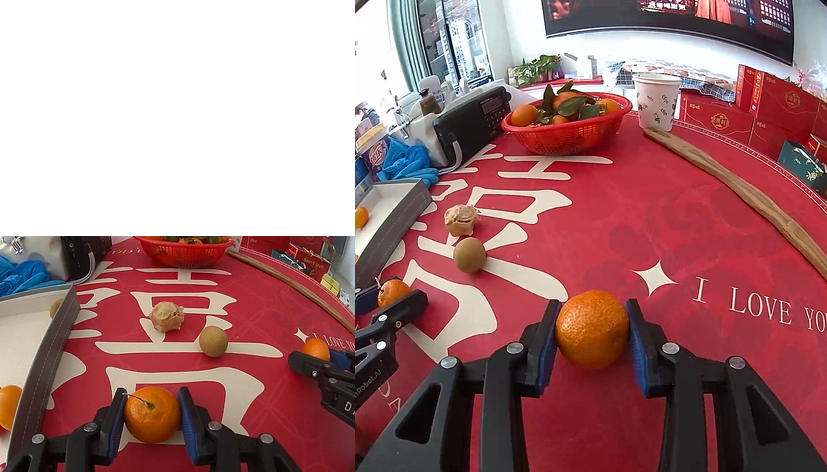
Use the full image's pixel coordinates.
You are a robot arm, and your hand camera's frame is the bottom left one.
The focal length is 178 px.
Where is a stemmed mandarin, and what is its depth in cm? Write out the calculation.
Location: (151, 414)
Edge pixels: (124, 419), (180, 409)
Apparent size = sqrt((180 - 124)^2 + (419 - 409)^2) = 57 px
Actual size ≈ 3.2 cm
Depth = focal length * actual size / apparent size = 178 * 3.2 / 57 = 10.0 cm
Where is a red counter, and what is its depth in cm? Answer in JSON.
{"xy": [257, 313], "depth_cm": 18.6}
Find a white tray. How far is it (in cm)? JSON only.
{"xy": [11, 336], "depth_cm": 17.5}
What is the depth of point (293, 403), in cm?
11.4
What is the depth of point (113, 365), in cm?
14.9
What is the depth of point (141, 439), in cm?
9.5
